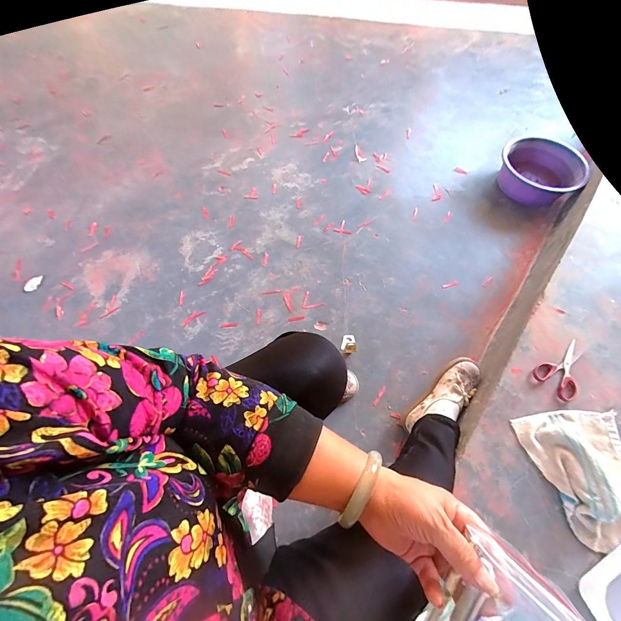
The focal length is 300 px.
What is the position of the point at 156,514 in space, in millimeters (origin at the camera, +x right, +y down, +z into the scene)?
(-105, 140, 208)

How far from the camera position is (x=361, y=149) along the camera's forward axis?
3.944ft

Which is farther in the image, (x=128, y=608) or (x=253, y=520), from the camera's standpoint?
(x=253, y=520)

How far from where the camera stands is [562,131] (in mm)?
1345

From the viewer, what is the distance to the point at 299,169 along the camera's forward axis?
3.883 feet

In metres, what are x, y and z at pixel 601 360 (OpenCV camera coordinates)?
(0.654, 0.113, 0.682)

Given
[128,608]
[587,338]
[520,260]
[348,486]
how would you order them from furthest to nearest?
[520,260] > [587,338] > [348,486] > [128,608]

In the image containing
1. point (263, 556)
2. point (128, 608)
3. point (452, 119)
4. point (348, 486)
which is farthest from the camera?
point (452, 119)

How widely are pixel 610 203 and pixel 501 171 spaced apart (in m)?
0.367

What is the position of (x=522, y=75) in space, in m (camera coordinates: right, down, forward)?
(1.083, -1.198, 1.548)

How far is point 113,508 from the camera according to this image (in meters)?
0.184

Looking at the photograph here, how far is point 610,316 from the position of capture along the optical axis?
0.750 meters

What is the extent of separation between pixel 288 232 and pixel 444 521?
36.55 inches

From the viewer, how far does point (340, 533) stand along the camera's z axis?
43.6 centimetres

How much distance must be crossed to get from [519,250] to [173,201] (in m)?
1.241

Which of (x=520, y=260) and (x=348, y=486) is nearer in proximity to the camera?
(x=348, y=486)

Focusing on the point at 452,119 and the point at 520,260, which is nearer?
the point at 520,260

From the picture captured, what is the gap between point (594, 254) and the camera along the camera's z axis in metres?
0.824

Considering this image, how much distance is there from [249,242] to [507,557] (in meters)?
0.967

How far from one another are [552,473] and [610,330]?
0.402m

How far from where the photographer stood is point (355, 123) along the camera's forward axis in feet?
4.205

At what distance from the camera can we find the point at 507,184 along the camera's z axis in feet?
3.771

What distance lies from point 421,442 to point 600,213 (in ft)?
2.848
